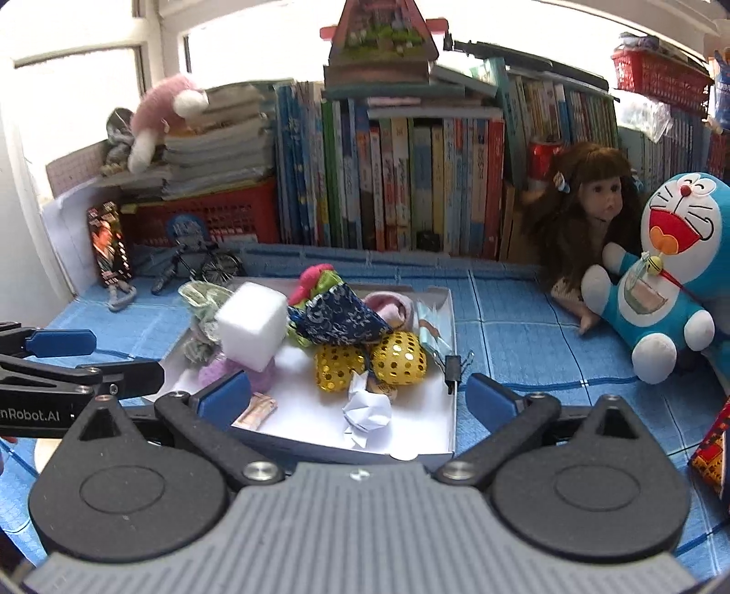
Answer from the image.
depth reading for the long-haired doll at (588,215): 37.5 centimetres.
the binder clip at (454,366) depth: 29.7 centimetres.
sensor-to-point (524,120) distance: 44.3 centimetres.
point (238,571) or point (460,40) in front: Point (238,571).
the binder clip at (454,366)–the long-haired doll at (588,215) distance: 28.8 centimetres.
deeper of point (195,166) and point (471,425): Point (195,166).
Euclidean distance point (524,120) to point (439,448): 47.9 centimetres.
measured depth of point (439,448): 25.8 centimetres.
